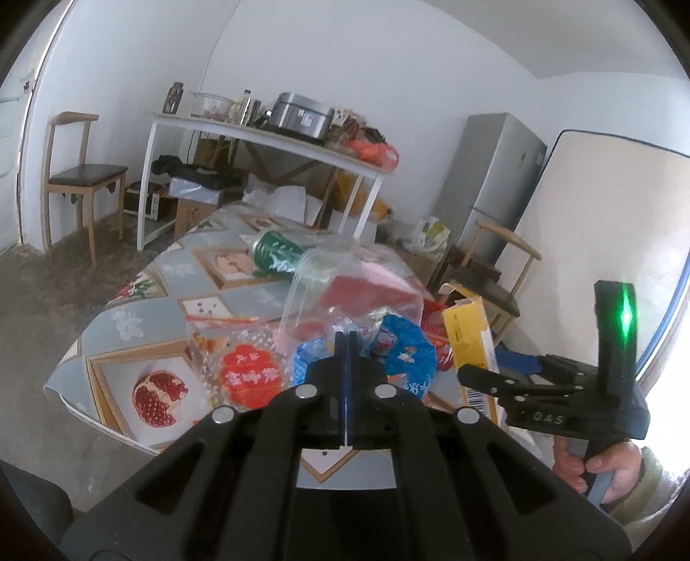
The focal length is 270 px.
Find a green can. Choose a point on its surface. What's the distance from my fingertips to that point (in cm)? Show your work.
Where the fingertips would meet: at (346, 344), depth ≈ 13.1 cm
Green can: at (274, 254), depth ≈ 42.3 cm
Forward = object depth - fingertip depth = 42.3 - 13.1 = 29.2 cm
Right of the fingertips ≈ -11.8 cm
Down from the fingertips ≈ -6.9 cm
Total distance = √(forward² + right² + down²) = √(29.2² + (-11.8)² + (-6.9)²) = 32.2 cm
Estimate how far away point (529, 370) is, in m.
0.20
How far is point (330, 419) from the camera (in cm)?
7.2
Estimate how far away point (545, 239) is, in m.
1.51
